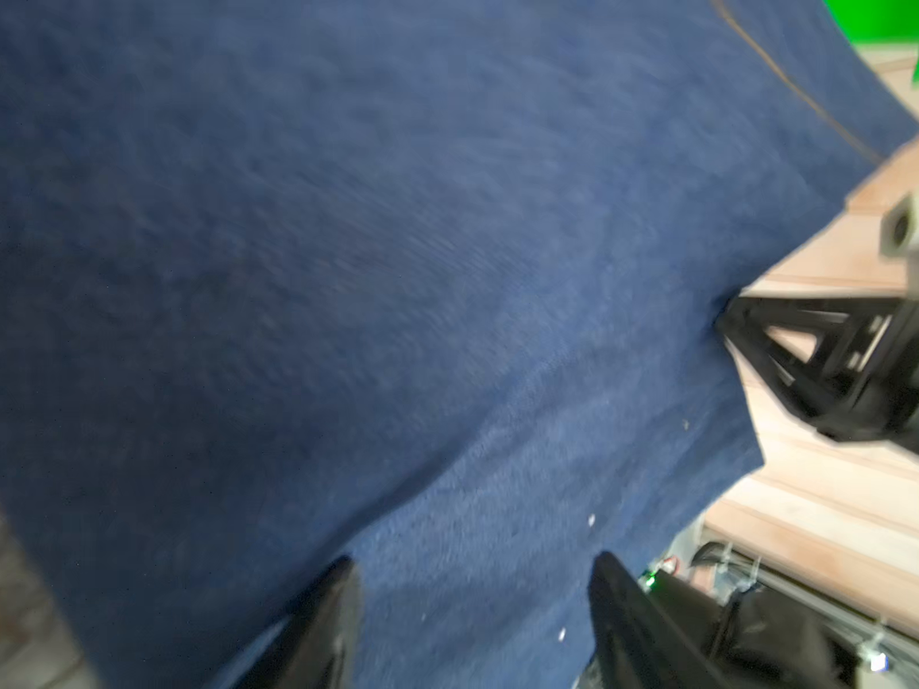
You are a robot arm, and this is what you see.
On which side, left or right, of the fingers is the green basket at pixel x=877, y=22?
Right
up or down, gripper frame, gripper line to the green basket, how far
Up 133 mm
